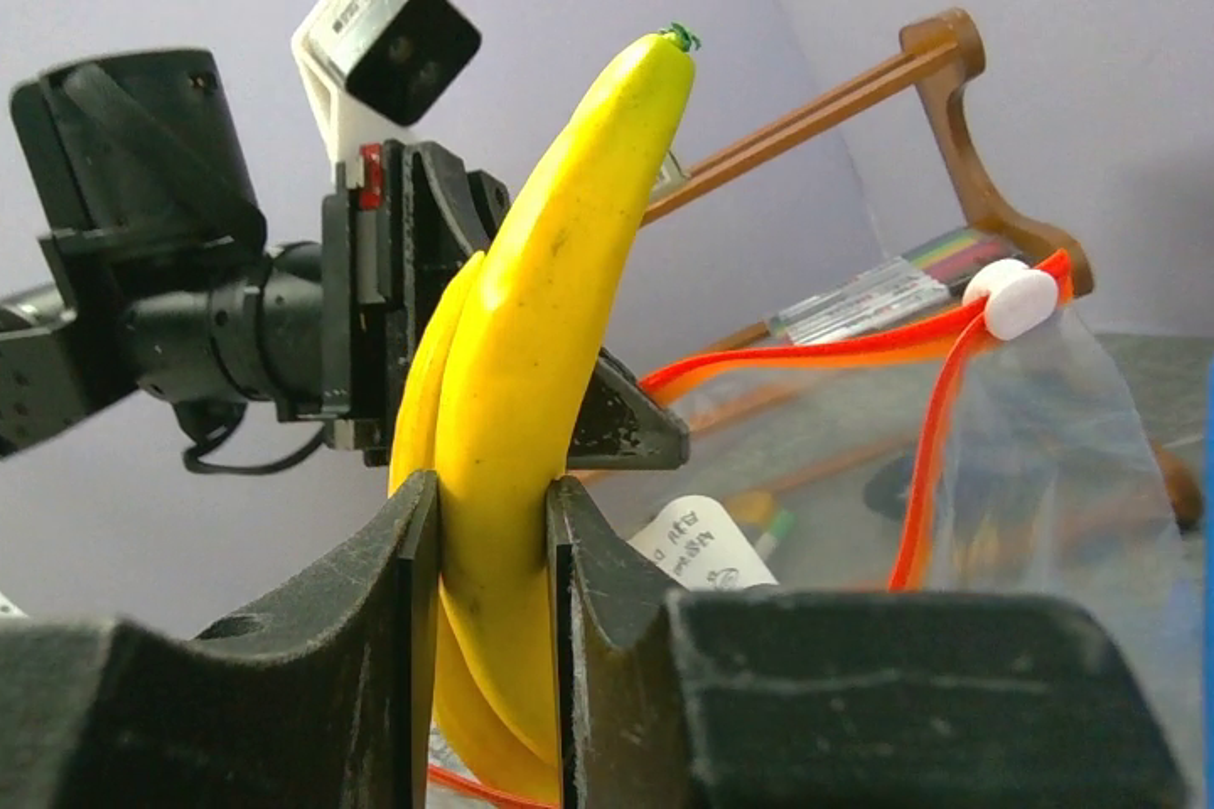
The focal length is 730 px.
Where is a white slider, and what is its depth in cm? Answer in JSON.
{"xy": [1017, 290], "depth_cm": 15.5}
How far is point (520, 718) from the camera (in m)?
0.146
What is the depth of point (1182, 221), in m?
0.521
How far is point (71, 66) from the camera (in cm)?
22.7
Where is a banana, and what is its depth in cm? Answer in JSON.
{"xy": [531, 324], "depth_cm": 12.7}
